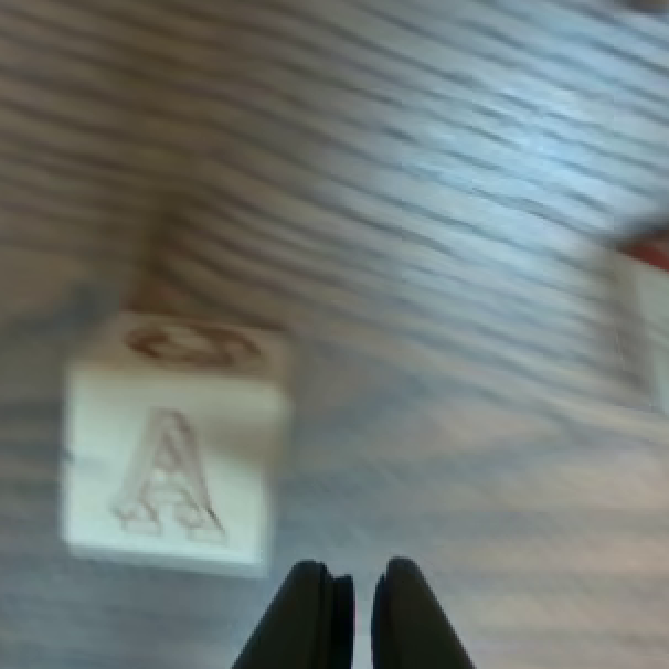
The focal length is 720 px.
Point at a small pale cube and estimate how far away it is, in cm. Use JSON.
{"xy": [177, 380], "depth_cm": 10.0}
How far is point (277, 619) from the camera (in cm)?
7.5
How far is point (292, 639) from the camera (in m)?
0.07
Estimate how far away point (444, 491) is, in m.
0.14
